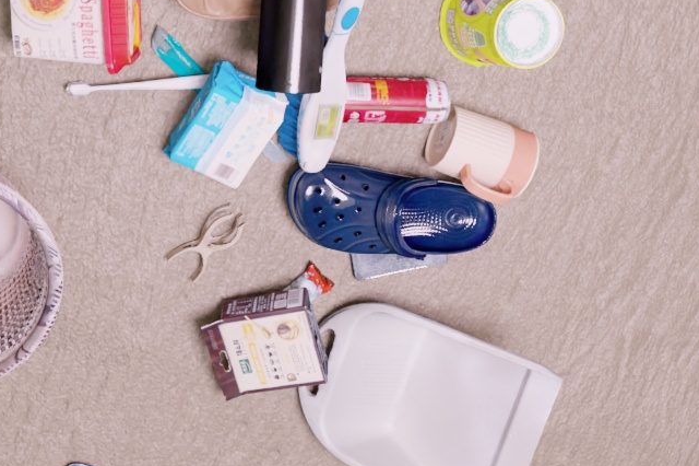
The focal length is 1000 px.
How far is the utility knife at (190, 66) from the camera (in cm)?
114.6
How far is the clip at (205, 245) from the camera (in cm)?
117.4
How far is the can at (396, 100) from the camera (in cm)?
115.6
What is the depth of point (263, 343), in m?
1.157
